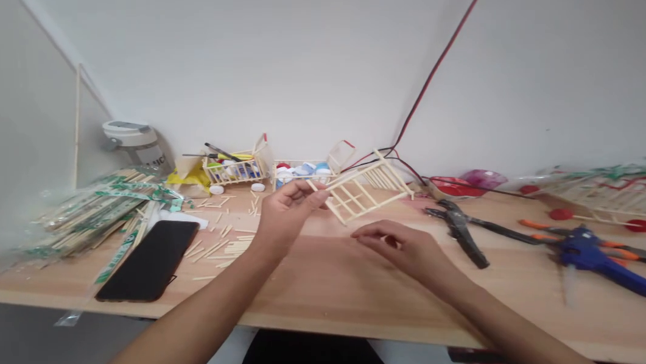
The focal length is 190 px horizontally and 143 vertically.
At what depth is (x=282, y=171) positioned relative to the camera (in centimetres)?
40.2

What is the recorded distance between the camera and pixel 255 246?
0.20m

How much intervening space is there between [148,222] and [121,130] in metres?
0.24

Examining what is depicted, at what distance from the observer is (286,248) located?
0.21 m

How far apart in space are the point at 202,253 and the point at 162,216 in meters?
0.14

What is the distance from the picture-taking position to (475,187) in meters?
0.51

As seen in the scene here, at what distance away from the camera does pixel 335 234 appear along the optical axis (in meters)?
0.35

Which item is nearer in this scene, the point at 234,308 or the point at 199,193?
the point at 234,308

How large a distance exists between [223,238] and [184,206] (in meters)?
0.14

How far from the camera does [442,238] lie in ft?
1.30

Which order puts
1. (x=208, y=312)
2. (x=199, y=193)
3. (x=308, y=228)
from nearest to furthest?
(x=208, y=312)
(x=308, y=228)
(x=199, y=193)

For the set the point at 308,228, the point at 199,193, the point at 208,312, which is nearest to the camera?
the point at 208,312

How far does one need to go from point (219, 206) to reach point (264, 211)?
0.740 ft

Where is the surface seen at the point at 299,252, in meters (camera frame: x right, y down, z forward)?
(-0.039, 0.153, 0.305)

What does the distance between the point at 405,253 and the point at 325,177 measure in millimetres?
216

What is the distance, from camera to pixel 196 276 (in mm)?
251

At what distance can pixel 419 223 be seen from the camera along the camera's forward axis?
426mm

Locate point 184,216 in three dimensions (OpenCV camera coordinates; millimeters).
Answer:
(-277, 92, 341)

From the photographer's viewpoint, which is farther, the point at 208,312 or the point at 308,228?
the point at 308,228

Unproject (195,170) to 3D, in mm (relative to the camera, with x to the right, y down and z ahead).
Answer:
(-305, -36, 421)

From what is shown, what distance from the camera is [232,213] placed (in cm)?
37.2

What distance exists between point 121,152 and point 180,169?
16.1 centimetres
